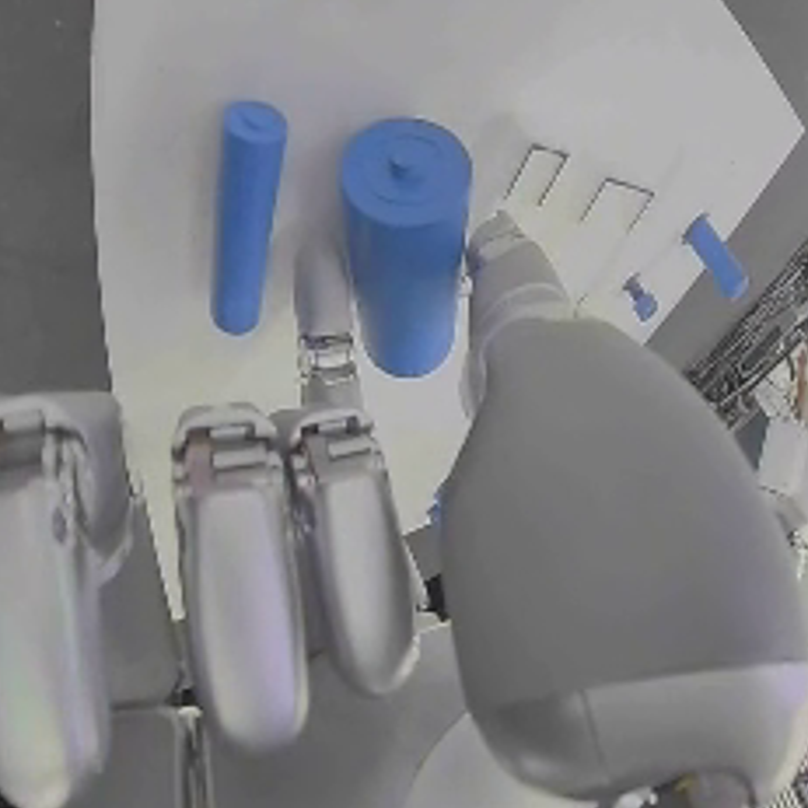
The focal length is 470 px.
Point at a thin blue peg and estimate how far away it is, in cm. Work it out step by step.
Location: (250, 211)
Opposite edges: (237, 334), (256, 104)
Size in pixels = √((256 - 237)² + (334 - 104)²) = 231 px
Actual size ≈ 5.3 cm
Distance from the camera = focal length · actual size / size in pixels = 470 · 5.3 / 231 = 10.8 cm
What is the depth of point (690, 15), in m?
0.144
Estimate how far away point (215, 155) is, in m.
0.101
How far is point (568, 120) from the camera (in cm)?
15.1
